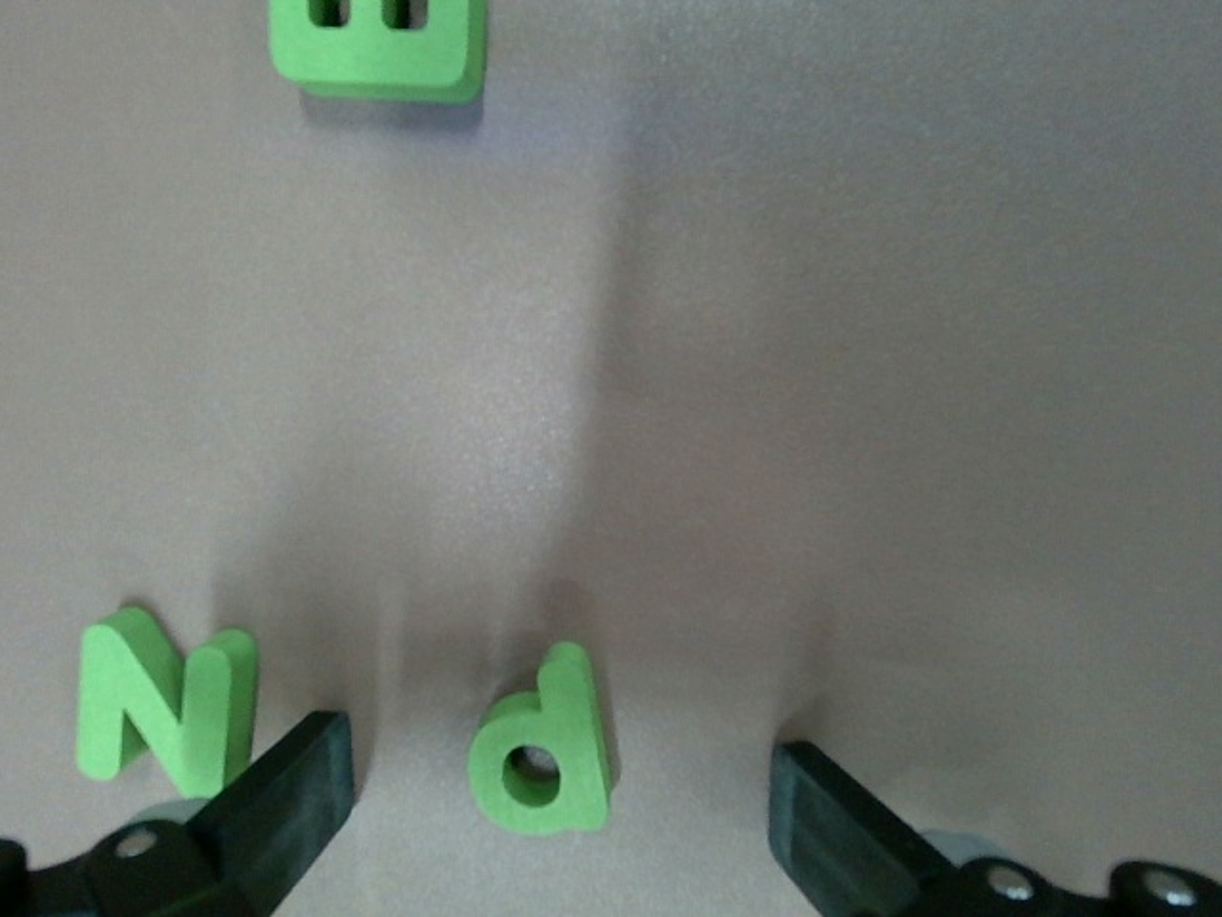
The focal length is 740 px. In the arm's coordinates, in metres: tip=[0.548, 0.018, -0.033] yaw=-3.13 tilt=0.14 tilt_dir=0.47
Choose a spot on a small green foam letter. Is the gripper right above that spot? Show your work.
Small green foam letter: pixel (149, 702)
Where the gripper would land: (570, 746)
Offset right in the picture ≈ -0.071 m
Offset up in the picture ≈ 0.026 m
Picture right, in the arm's axes = (cos(yaw), sin(yaw)) = (cos(-3.13), sin(-3.13)) = (-1.000, -0.012)
Picture up, in the arm's axes = (-sin(yaw), cos(yaw)) = (0.012, -1.000)
Move = offset right × picture right + offset up × picture up = -0.071 × (-1.000, -0.012) + 0.026 × (0.012, -1.000) = (0.071, -0.025) m
Goal = tip + move = (0.548, 0.018) + (0.071, -0.025) = (0.619, -0.007) m
Length of the move = √(0.071² + (-0.025)²) = 0.075 m
Lined up (within 0.02 m)? 0.075 ≥ 0.02, so no
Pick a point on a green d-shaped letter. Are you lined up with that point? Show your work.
Green d-shaped letter: pixel (558, 721)
Where the gripper would land: (570, 746)
Offset right in the picture ≈ 0.005 m
Offset up in the picture ≈ 0.025 m
Picture right, in the arm's axes = (cos(yaw), sin(yaw)) = (cos(-3.13), sin(-3.13)) = (-1.000, -0.012)
Picture up, in the arm's axes = (-sin(yaw), cos(yaw)) = (0.012, -1.000)
Move = offset right × picture right + offset up × picture up = 0.005 × (-1.000, -0.012) + 0.025 × (0.012, -1.000) = (-0.005, -0.025) m
Goal = tip + move = (0.548, 0.018) + (-0.005, -0.025) = (0.543, -0.007) m
Length of the move = √((-0.005)² + (-0.025)²) = 0.025 m
Lined up (within 0.02 m)? 0.025 ≥ 0.02, so no
